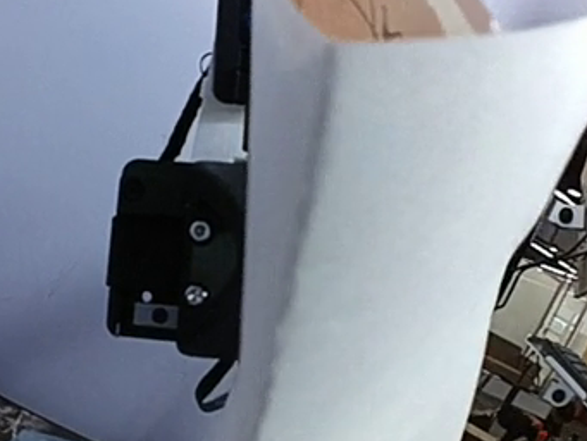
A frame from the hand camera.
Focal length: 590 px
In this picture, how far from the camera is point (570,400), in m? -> 0.864 m from the camera.
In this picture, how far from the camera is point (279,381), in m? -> 0.071 m from the camera.
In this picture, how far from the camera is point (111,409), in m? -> 0.773 m from the camera.
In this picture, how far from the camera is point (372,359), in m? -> 0.079 m from the camera.
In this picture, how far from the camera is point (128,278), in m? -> 0.217 m from the camera.
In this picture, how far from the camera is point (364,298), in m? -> 0.071 m from the camera.
